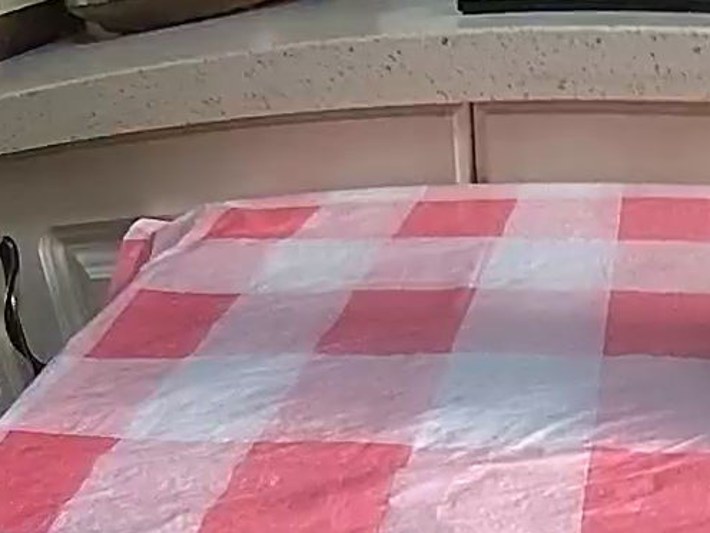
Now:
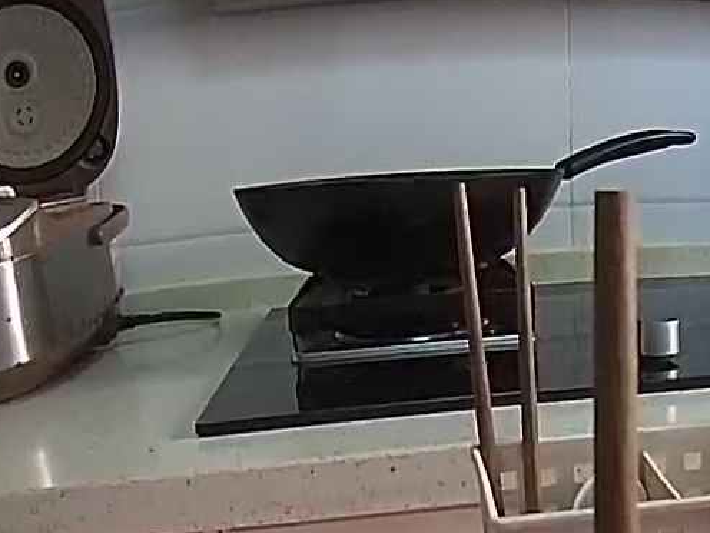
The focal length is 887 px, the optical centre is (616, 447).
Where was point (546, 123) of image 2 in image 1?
out of view
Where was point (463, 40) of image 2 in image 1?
out of view
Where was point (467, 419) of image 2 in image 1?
out of view
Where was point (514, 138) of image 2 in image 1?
out of view
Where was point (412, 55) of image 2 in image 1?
out of view
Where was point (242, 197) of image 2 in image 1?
out of view
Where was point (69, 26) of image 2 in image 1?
out of view
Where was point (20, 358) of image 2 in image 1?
out of view
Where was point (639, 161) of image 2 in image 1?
out of view
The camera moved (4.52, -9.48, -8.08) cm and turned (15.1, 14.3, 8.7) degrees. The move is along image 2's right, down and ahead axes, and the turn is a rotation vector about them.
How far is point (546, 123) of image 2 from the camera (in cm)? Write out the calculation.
Same point in image 1: out of view, so can't triangulate
Depth by eye ≈ 105.4 cm
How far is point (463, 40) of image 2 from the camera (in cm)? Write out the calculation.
Same point in image 1: out of view, so can't triangulate
Depth by eye ≈ 99.3 cm
